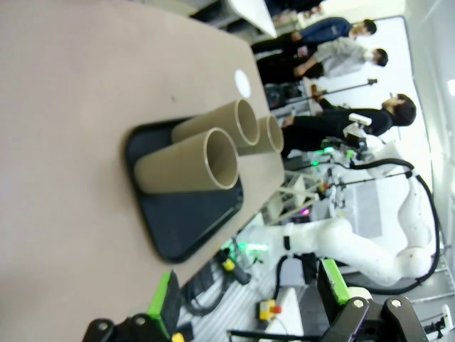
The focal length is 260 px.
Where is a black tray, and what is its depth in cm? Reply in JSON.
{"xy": [180, 221], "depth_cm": 49.7}
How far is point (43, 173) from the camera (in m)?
0.280
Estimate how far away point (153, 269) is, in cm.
41.7
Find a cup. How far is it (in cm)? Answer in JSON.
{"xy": [200, 163], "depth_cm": 33.1}
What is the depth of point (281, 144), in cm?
60.5
